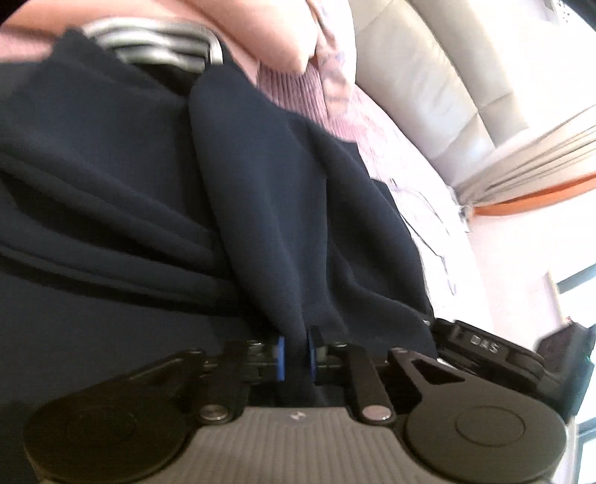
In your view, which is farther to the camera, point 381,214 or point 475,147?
point 475,147

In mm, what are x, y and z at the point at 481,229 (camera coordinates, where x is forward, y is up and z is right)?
(1547, 224, 1232)

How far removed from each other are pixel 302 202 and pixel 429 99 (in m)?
0.96

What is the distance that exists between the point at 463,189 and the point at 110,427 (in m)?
2.05

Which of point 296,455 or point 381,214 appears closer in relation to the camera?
point 296,455

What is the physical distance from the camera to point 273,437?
0.05m

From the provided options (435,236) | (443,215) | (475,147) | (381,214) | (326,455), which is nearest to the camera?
(326,455)

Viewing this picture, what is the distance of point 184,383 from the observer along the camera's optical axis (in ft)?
0.24

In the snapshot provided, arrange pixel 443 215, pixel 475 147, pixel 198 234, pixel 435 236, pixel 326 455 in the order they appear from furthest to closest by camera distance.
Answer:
pixel 475 147 → pixel 443 215 → pixel 435 236 → pixel 198 234 → pixel 326 455

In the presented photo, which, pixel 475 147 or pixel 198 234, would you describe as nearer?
pixel 198 234

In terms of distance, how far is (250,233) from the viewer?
0.498ft

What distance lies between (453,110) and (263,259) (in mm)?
1135

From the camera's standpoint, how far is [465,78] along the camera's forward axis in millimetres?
752

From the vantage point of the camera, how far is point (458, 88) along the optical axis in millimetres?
771

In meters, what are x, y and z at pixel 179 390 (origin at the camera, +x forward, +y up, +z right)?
(0.069, -0.037, -0.034)

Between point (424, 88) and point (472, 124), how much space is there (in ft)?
1.18

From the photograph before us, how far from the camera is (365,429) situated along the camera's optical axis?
0.05 meters

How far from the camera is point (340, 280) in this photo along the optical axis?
18.6cm

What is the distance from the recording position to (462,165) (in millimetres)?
1149

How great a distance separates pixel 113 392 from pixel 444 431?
86mm

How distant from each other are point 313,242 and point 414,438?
0.14 metres

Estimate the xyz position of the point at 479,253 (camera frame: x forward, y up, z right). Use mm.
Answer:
(1541, 61, 1202)

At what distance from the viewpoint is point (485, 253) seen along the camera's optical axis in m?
1.51
